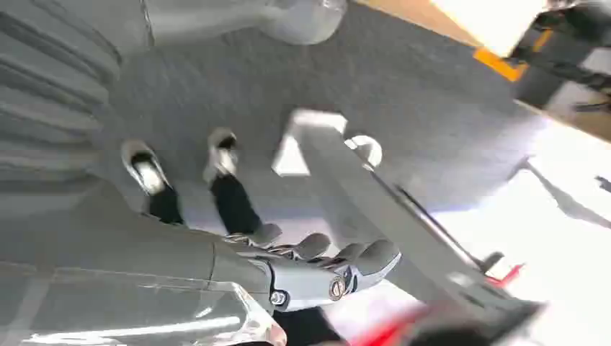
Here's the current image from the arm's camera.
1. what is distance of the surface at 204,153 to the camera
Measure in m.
1.333 m.
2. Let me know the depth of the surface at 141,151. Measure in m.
1.122 m.
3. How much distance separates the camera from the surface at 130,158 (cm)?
109.9 cm.
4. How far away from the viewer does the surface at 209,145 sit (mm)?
1296 mm.
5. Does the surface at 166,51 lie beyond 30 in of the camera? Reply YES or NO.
YES.
